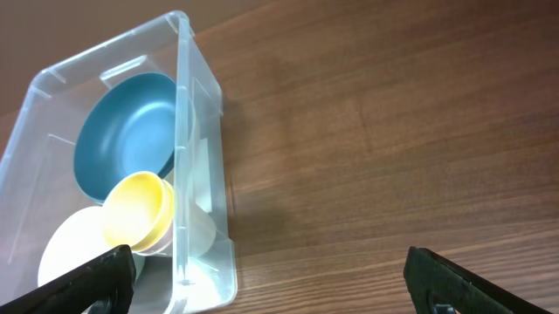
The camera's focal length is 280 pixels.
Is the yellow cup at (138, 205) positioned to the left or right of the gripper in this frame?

left

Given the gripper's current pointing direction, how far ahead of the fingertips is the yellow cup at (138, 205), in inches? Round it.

6

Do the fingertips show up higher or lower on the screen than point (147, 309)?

higher

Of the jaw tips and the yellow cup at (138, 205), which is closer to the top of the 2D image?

the yellow cup at (138, 205)

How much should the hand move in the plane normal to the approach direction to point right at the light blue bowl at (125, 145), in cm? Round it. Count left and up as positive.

+25, -10

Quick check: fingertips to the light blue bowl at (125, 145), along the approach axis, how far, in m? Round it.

0.35

